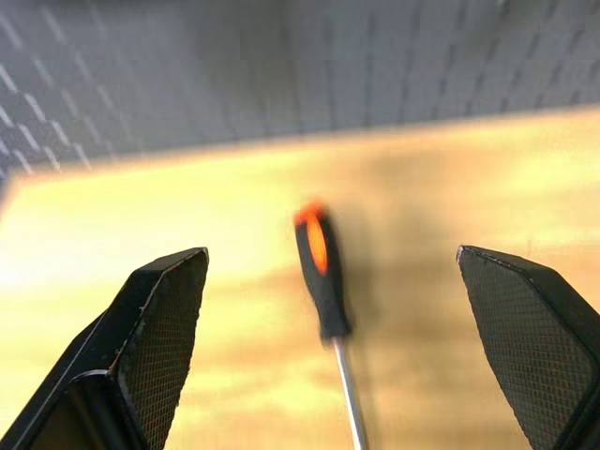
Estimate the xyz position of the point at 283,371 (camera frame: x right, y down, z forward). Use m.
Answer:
(-0.009, 0.080, 0.204)

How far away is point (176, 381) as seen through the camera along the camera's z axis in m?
0.076

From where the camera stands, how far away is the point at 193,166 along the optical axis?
28.2 cm

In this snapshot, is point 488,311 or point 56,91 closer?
point 488,311

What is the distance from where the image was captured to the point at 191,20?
0.211m

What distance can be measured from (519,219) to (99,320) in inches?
9.45

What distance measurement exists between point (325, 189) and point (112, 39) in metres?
0.162

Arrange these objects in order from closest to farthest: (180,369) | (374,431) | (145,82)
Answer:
(180,369), (374,431), (145,82)

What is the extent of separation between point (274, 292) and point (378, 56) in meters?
0.161

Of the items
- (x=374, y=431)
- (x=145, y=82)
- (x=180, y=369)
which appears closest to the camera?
(x=180, y=369)

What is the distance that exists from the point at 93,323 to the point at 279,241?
0.178 meters

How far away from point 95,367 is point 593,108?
332 mm

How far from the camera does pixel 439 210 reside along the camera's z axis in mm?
241

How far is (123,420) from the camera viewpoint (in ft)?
0.198

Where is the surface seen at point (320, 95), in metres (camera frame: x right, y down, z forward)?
(0.014, -0.091, 0.253)

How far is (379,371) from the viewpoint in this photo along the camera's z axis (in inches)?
7.80

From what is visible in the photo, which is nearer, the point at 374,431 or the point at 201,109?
the point at 374,431

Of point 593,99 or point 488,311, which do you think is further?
point 593,99

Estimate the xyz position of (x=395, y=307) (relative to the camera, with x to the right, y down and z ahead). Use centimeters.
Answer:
(5.5, 4.7, 21.3)

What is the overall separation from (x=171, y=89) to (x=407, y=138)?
0.171 metres

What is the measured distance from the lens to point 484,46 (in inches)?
8.74

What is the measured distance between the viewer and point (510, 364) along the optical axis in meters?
0.080

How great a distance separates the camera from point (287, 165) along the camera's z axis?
0.272 meters
